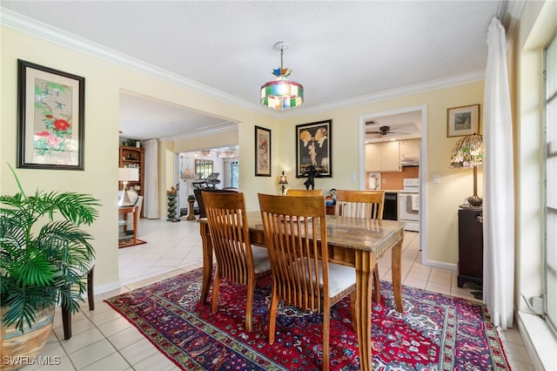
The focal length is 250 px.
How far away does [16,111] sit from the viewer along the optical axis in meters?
1.91

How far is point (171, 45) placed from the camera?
2.29m

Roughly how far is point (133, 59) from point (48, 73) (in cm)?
73

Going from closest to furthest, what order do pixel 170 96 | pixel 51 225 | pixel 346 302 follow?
pixel 51 225 < pixel 346 302 < pixel 170 96

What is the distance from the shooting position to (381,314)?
6.27ft

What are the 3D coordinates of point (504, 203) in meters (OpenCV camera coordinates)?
(1.56, 0.12, 1.70)

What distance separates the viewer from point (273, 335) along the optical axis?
1.58 metres

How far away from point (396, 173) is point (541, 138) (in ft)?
15.0

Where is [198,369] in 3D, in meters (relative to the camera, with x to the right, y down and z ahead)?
(-0.44, 1.02, 1.36)

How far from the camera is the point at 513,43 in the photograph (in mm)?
1869

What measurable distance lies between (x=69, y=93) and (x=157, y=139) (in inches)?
205

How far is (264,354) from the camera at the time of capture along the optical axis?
147cm

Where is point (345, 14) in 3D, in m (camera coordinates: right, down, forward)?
(0.51, -1.29, 1.85)

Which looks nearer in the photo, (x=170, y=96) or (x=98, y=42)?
(x=98, y=42)

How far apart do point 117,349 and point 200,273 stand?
1.30 m

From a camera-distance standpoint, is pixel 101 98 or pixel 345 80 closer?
pixel 101 98

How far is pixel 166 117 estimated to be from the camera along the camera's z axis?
15.9ft

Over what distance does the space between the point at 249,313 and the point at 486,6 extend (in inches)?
108

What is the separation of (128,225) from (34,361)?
3.65 metres

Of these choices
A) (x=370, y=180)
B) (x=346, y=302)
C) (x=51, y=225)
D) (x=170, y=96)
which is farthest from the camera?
(x=370, y=180)

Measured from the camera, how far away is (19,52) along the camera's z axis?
1.93 meters

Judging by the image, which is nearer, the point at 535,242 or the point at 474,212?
the point at 535,242

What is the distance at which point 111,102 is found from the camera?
7.99ft
